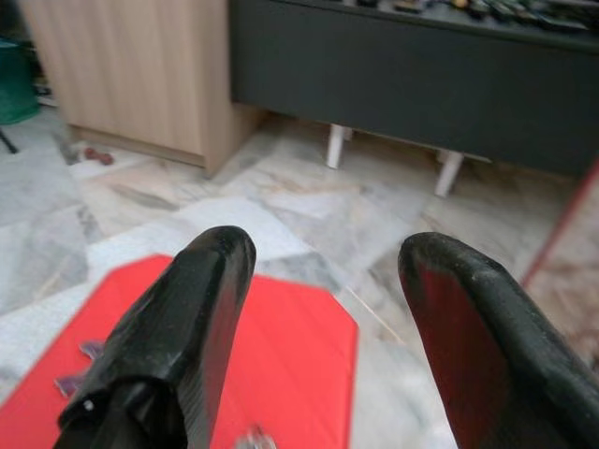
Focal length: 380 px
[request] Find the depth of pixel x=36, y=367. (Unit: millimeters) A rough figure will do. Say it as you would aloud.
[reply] three hundred eight millimetres
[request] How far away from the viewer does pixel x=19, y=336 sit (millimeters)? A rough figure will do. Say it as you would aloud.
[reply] seven hundred eighty millimetres
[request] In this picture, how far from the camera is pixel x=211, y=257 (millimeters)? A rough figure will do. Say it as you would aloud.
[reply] seventy-three millimetres
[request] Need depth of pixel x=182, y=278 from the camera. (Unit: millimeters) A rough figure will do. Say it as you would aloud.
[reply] sixty-seven millimetres
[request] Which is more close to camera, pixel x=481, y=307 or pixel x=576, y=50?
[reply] pixel x=481, y=307
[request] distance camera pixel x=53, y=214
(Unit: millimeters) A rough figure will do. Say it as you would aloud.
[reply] one thousand forty-six millimetres
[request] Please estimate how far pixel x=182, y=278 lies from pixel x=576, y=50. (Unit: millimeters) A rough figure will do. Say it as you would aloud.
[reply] one thousand one hundred thirty-five millimetres
